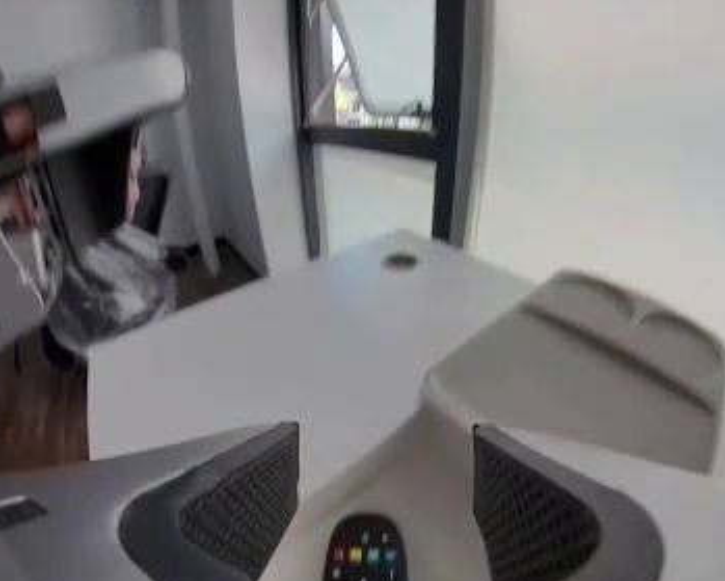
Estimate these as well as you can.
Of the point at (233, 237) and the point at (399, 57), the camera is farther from the point at (233, 237).
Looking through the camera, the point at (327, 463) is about 248 mm away.
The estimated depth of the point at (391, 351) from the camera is 352 mm.
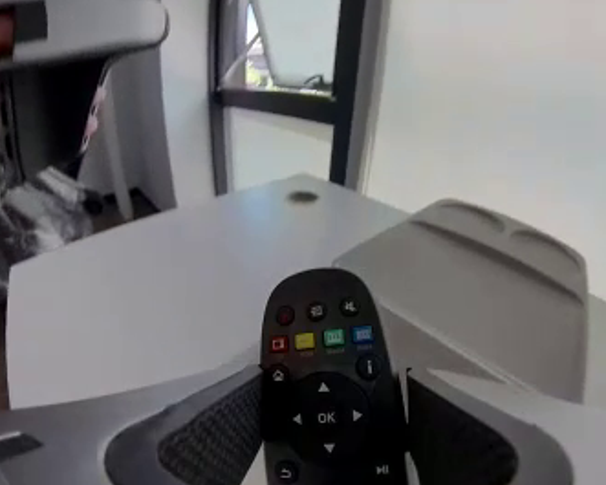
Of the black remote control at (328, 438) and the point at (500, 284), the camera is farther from the point at (500, 284).
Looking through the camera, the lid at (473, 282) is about 198 mm away.
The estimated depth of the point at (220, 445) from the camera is 83 mm.
